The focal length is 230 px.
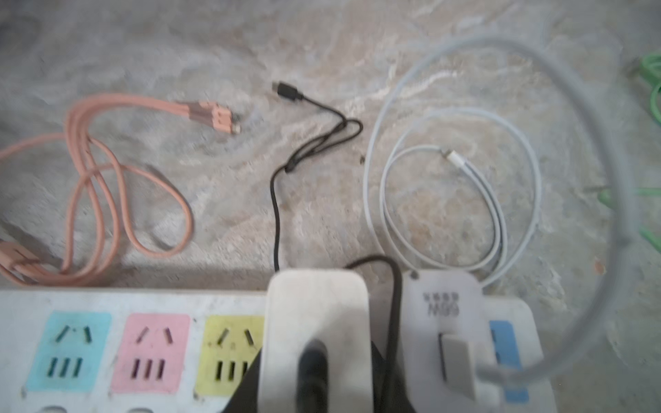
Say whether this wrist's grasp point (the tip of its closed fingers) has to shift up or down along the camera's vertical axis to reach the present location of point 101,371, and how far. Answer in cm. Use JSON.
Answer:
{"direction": "down", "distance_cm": 1.9}

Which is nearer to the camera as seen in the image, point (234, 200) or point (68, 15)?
point (234, 200)

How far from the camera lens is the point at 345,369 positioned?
2.53 inches

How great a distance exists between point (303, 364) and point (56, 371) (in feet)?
0.464

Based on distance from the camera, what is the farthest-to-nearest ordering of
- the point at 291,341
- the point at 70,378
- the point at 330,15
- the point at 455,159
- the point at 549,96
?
the point at 330,15, the point at 549,96, the point at 455,159, the point at 70,378, the point at 291,341

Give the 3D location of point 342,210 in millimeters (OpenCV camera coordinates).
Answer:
(18, -8, 174)

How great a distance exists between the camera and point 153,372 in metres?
0.115

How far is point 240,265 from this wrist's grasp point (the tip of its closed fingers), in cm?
8.9

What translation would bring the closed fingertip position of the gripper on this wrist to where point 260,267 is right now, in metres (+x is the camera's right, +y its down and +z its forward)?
(-0.040, -0.021, 0.067)

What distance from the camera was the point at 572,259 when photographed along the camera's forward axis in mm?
162

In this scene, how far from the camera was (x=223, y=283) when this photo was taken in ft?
0.518

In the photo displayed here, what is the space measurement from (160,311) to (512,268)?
0.222 m

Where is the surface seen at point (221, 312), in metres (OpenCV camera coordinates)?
(-0.052, 0.045, 0.123)

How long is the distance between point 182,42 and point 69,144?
5.33 inches

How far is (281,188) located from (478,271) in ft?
0.498

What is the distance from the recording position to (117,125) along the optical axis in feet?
0.660

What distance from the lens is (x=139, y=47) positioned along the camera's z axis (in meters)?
0.232

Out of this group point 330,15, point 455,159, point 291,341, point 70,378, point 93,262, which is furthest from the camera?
point 330,15

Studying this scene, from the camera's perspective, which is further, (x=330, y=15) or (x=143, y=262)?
(x=330, y=15)

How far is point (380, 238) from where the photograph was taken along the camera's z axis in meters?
0.167

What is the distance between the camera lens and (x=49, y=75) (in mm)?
221

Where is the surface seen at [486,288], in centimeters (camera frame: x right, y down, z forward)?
(11.4, 4.1, 15.6)

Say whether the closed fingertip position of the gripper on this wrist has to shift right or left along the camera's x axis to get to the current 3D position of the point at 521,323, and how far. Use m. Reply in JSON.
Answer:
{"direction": "right", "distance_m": 0.107}

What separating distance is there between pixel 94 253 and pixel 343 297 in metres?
0.183

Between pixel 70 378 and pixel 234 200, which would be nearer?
pixel 70 378

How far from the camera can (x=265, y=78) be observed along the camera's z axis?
0.218 m

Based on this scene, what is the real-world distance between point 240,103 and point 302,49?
0.085 metres
